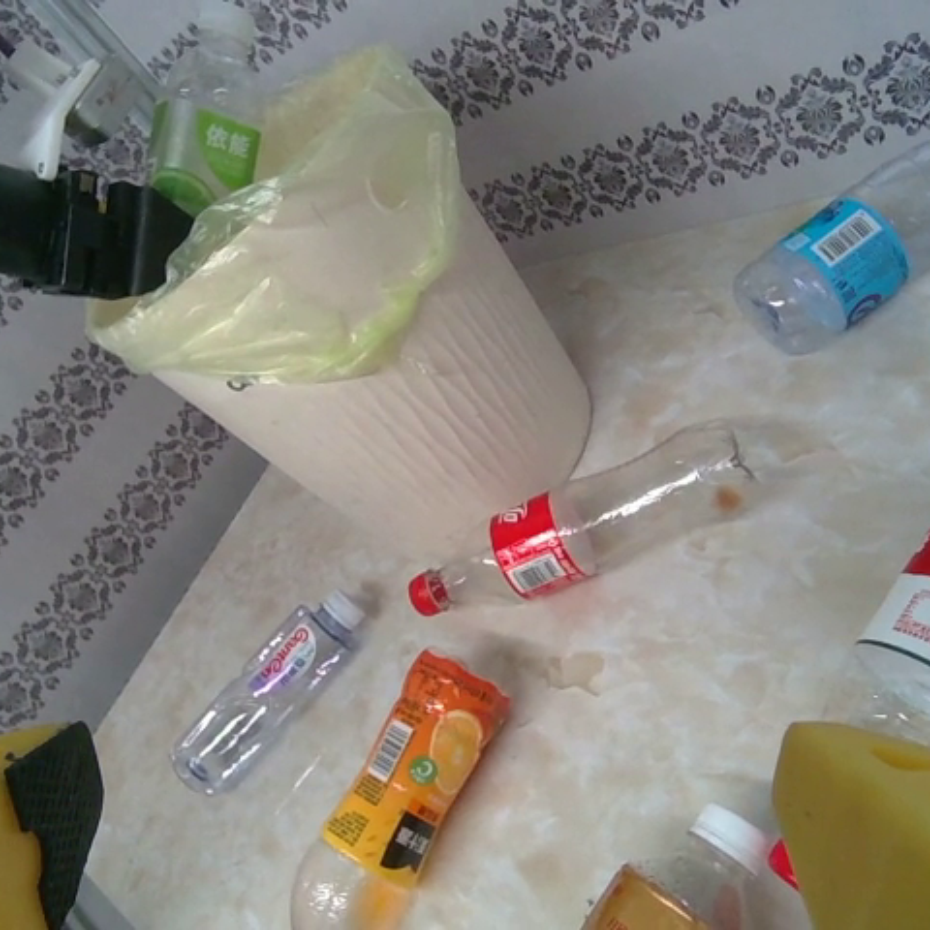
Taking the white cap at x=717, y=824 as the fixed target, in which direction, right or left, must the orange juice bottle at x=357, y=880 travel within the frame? right
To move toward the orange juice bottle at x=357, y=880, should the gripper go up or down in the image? down
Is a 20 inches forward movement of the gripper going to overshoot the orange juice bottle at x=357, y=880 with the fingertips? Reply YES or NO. YES
